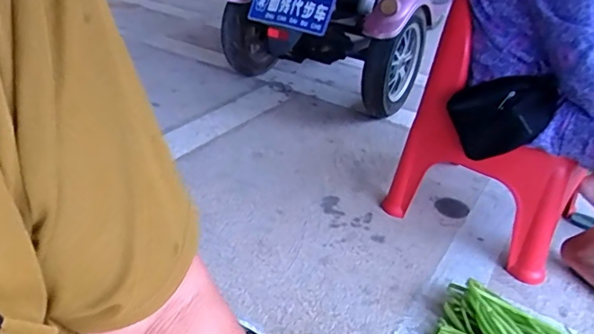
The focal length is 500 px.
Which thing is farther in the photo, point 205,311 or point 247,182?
point 247,182

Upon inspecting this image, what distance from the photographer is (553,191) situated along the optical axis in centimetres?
103.7

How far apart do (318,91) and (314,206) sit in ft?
2.62

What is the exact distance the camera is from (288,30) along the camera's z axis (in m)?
1.58

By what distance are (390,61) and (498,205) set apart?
22.92 inches

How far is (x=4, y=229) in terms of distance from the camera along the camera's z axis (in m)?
0.16

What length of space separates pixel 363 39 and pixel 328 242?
77.6cm

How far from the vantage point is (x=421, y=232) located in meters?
1.27

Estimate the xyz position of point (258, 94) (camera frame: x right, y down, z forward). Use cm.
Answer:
(-14.7, -27.9, 192.7)

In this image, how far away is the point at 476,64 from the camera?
109.7cm

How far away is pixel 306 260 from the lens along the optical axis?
112.7 cm

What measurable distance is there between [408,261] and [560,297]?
13.34 inches

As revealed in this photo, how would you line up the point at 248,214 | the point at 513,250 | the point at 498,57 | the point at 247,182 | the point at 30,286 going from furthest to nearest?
the point at 247,182, the point at 248,214, the point at 513,250, the point at 498,57, the point at 30,286

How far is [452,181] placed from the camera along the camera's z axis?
4.788ft

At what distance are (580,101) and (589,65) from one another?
0.07 m

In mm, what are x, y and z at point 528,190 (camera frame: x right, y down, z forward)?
(494, 51, 1068)

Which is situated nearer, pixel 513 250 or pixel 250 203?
pixel 513 250

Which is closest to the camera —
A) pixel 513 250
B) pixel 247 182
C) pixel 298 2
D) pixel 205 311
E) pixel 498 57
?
pixel 205 311

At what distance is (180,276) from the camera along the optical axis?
26.7 centimetres

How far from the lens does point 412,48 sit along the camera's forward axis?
180.5 centimetres

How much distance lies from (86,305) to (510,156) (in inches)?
39.19

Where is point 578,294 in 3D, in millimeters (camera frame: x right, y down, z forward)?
(635, 289, 1128)

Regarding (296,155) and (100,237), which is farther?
(296,155)
